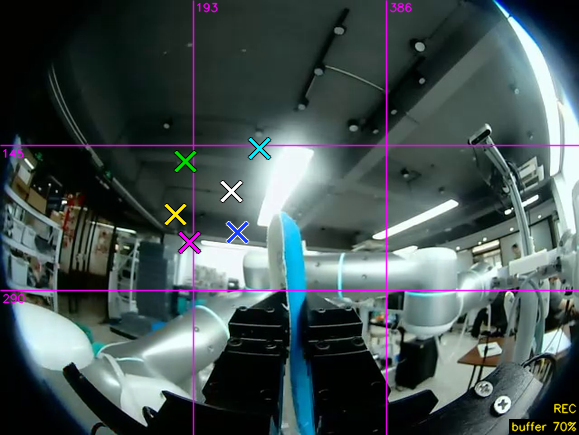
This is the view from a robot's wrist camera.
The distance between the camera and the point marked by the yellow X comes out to 17.0 feet.
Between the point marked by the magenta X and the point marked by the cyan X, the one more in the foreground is the point marked by the cyan X.
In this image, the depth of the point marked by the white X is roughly 14.1 feet.
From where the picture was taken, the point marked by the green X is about 9.0 feet away.
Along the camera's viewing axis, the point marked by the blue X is 19.1 feet out.
